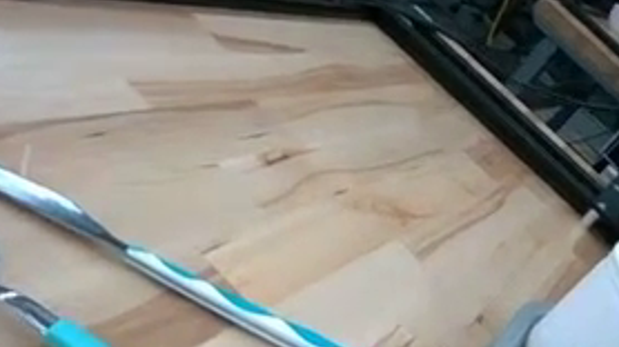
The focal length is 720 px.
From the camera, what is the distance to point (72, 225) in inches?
12.04

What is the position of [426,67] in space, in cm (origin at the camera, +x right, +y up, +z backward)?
(12.5, 11.1, -77.2)

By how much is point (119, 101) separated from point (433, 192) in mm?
235

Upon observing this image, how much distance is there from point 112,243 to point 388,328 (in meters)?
0.144

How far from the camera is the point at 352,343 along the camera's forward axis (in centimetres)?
34.5

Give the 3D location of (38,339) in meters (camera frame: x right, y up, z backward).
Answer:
(-0.091, -0.057, -0.259)

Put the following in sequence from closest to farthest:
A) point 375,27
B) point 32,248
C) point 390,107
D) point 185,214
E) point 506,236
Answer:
point 32,248 → point 185,214 → point 506,236 → point 390,107 → point 375,27

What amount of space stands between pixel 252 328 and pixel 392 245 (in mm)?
151

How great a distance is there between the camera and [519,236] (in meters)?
0.560

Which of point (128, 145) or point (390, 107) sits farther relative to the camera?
point (390, 107)

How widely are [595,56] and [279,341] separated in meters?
1.823

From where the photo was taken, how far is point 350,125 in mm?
547

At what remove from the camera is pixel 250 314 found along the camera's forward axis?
1.023ft

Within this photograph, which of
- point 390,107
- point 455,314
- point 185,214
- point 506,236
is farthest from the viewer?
point 390,107

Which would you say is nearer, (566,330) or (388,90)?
(566,330)

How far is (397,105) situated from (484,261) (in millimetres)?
192

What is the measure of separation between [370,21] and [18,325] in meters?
0.596

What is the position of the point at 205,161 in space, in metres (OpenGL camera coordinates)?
(-0.053, 0.005, -0.403)

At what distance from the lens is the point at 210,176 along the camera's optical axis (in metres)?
0.394

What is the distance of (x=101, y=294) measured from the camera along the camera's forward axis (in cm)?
29.0

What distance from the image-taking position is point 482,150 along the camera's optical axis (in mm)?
672

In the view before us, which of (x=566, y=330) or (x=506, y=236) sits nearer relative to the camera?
(x=566, y=330)

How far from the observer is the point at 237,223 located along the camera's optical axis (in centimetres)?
37.3
